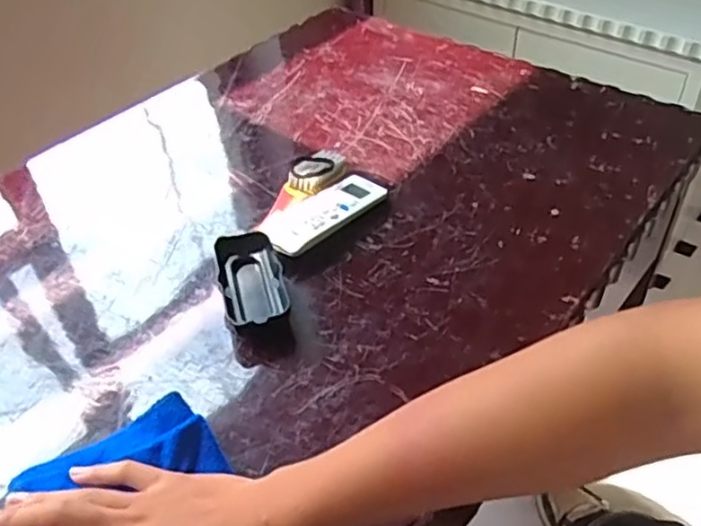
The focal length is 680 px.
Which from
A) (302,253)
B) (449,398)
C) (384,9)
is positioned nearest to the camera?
(449,398)

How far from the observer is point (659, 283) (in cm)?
157.6

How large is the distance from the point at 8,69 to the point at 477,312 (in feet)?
3.754

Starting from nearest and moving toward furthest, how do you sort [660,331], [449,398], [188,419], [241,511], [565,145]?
[660,331] < [449,398] < [241,511] < [188,419] < [565,145]

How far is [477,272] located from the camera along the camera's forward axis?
0.607 metres

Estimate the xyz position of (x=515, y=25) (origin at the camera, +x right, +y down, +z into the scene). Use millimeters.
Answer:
(325, -466, 1345)

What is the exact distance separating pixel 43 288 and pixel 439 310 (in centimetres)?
35.0

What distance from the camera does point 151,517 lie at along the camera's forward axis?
0.400 m

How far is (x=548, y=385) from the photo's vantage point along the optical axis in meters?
0.317

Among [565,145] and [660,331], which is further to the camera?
[565,145]

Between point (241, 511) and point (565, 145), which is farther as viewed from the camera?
point (565, 145)

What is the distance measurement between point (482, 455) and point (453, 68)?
2.151 ft

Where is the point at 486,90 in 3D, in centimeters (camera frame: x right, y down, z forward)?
(16.8, -21.2, 84.1)

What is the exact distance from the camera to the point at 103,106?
1383mm

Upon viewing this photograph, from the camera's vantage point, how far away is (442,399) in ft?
1.171

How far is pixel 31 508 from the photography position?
401mm

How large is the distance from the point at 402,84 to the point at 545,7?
57.8cm

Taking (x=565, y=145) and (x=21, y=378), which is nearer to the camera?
(x=21, y=378)

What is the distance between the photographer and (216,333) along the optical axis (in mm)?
569

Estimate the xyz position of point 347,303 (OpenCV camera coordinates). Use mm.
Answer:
(-2, 35, 587)

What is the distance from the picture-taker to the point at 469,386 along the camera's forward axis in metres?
0.350

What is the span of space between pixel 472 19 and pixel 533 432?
49.11 inches

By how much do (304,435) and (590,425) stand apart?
234 mm
